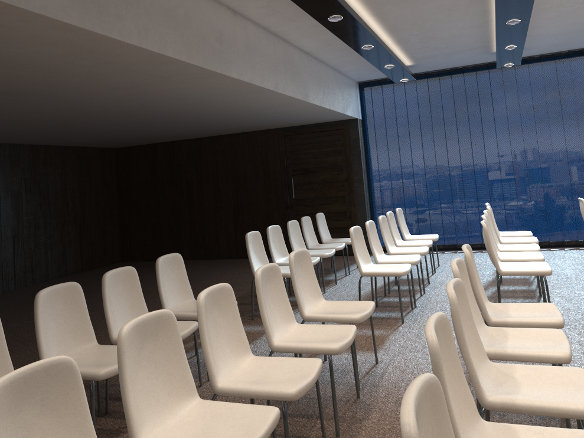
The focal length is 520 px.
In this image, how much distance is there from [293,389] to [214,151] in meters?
8.25

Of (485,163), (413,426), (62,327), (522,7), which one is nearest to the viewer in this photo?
(413,426)

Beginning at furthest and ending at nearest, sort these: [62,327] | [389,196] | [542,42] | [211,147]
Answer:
[211,147] → [389,196] → [542,42] → [62,327]

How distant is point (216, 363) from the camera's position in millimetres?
2732

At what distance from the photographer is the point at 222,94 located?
568cm

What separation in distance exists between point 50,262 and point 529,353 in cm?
890

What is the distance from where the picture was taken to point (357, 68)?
319 inches

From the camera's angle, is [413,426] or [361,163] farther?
[361,163]

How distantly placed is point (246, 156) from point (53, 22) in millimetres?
7193

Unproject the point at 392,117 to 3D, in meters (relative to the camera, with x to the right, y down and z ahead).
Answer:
(1.82, -1.82, 9.21)

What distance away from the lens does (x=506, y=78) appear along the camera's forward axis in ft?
27.6

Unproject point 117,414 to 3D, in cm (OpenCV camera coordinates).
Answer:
(-114, 126, 363)

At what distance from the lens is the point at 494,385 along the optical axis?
242cm

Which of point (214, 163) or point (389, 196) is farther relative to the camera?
point (214, 163)

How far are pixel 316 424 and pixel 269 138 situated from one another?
718 cm

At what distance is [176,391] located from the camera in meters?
2.43

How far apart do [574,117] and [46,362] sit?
8.54 metres

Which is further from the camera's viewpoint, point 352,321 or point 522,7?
point 522,7

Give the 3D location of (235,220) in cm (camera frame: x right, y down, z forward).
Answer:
(-110, 2, 1030)

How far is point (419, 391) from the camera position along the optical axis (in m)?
1.33

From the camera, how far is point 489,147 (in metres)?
8.64

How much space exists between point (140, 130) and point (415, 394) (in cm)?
784

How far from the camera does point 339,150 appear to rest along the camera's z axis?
9.44 m
